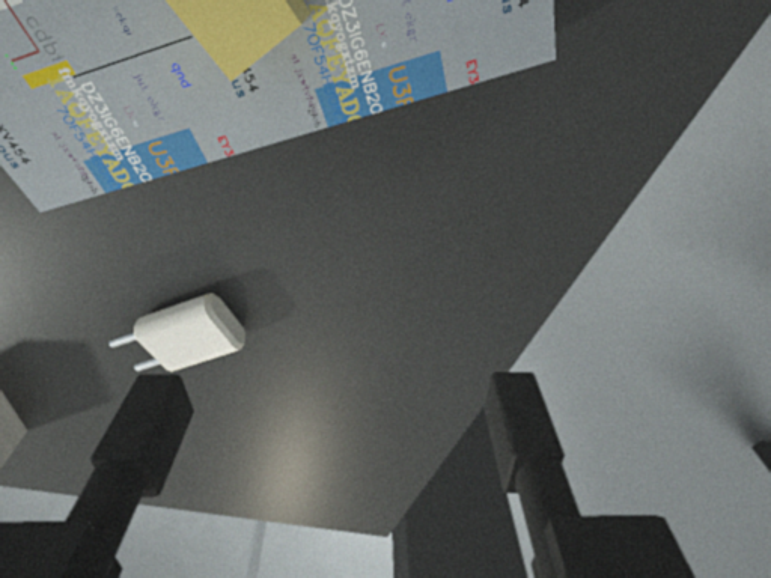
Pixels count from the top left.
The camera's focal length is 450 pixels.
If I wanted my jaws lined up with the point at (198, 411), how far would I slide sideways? 10.3 centimeters left
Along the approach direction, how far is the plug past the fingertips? 9.3 centimeters
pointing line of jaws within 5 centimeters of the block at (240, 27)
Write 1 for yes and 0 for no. 0
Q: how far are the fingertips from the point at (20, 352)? 23.2 centimeters
